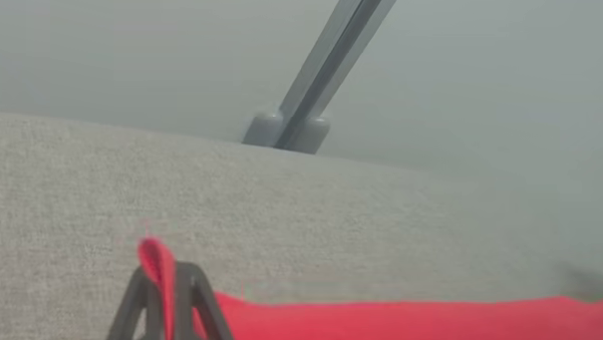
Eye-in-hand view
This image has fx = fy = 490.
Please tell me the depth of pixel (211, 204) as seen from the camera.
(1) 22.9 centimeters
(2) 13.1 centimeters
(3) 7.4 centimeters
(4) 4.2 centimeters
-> 1
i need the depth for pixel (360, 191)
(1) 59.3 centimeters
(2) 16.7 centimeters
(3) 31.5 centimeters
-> 3
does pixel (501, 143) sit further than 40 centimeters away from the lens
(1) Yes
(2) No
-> 1
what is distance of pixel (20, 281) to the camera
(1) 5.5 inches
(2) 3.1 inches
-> 1
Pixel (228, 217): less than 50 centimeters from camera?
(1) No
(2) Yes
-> 2
